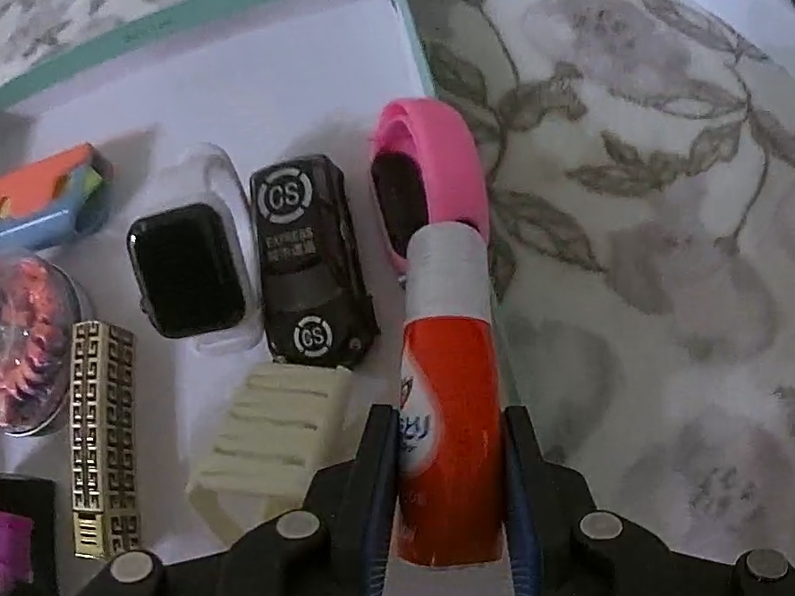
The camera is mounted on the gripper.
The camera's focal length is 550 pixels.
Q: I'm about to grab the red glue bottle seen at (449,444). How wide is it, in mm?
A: Around 21 millimetres, I'd say.
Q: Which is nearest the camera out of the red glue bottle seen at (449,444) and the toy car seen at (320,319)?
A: That's the red glue bottle.
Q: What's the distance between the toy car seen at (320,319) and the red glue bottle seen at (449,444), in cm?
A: 6.9 centimetres
